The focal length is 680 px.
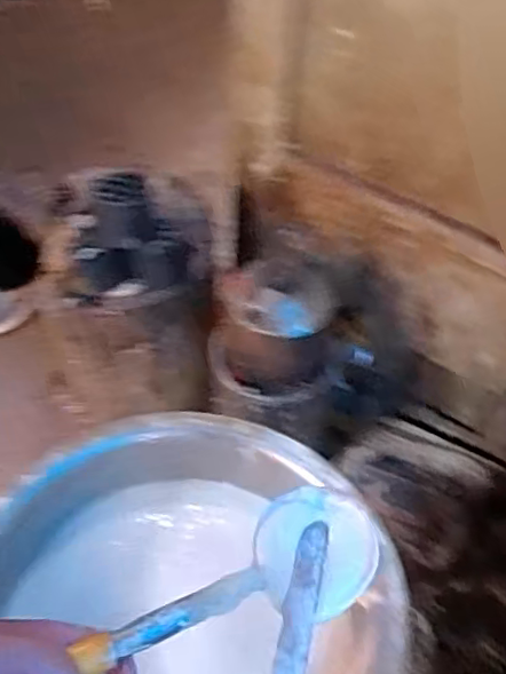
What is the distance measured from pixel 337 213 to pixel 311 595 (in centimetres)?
92.5

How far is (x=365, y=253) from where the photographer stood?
1.363 m

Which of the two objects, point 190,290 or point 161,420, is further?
point 190,290

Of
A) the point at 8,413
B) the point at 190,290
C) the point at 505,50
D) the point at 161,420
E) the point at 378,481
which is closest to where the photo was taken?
the point at 161,420

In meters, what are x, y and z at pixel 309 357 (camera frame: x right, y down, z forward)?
(0.108, 0.041, 1.293)

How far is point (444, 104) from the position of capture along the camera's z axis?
1158mm

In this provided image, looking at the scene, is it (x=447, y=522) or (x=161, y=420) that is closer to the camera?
(x=161, y=420)

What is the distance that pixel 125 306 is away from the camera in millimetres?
1277

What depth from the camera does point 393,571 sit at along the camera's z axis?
0.787m

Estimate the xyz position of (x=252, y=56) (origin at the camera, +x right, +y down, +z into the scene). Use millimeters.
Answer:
(1, -530, 1358)

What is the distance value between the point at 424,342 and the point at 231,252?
46.9 centimetres

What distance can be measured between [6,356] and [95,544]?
36.63 inches

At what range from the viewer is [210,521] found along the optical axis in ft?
3.029

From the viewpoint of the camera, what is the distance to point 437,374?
1475mm

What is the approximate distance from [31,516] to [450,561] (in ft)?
2.954

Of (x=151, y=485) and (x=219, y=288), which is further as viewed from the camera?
(x=219, y=288)

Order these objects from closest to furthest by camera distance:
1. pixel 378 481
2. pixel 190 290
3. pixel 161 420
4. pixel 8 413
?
pixel 161 420 < pixel 190 290 < pixel 378 481 < pixel 8 413

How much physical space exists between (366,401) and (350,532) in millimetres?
956

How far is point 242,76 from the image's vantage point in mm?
1408

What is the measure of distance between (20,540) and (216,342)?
0.533m

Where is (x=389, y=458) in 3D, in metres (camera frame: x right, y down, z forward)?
(0.315, 0.280, 1.544)

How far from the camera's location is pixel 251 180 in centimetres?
140.9

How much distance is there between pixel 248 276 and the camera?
3.986 feet
